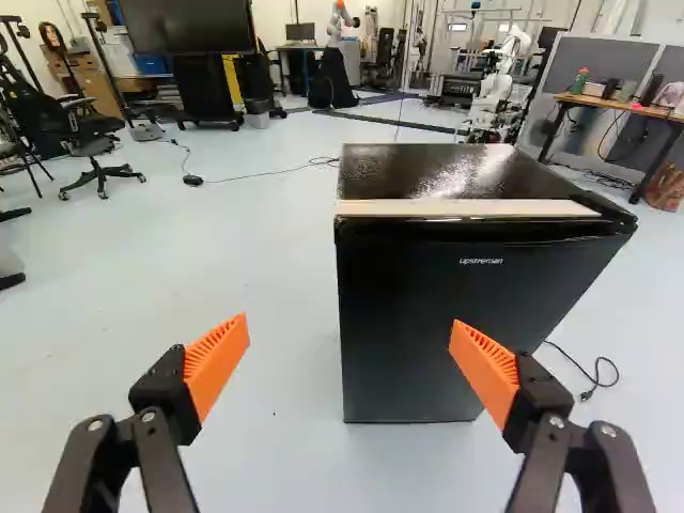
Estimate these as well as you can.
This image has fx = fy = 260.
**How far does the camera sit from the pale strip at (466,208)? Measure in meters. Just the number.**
0.410

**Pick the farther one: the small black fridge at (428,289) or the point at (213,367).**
small black fridge at (428,289)

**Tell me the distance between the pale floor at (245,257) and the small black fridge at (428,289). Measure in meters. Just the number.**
1.334

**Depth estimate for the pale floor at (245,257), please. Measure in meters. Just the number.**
1.531

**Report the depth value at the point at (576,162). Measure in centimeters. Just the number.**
276.9

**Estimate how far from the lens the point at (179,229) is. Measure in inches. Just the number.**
69.4

